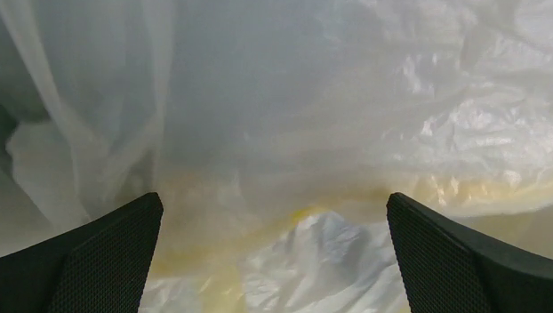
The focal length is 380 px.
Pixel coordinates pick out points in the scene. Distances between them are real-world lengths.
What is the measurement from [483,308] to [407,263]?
1.86 inches

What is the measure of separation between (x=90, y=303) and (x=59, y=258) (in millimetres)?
19

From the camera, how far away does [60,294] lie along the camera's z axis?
0.084 metres

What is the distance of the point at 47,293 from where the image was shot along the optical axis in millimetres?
79

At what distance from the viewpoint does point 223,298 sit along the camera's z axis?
213mm

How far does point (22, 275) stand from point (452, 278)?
0.097 m

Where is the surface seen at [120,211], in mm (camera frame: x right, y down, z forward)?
(-50, 18, 124)

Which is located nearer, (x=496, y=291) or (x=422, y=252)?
(x=496, y=291)

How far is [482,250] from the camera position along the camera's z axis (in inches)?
3.51

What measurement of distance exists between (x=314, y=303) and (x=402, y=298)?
0.185 ft

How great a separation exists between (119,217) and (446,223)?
3.84 inches

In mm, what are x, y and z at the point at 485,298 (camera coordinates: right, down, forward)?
(45, 31, 82)

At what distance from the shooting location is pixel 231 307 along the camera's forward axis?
0.216 metres

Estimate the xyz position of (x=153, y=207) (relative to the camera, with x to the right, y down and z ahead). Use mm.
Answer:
(-46, 19, 143)

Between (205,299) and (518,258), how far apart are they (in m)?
0.164

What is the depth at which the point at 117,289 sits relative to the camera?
0.112 m

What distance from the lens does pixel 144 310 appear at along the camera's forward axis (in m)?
0.192

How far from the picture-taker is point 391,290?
242 millimetres

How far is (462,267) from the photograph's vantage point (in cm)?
9.2
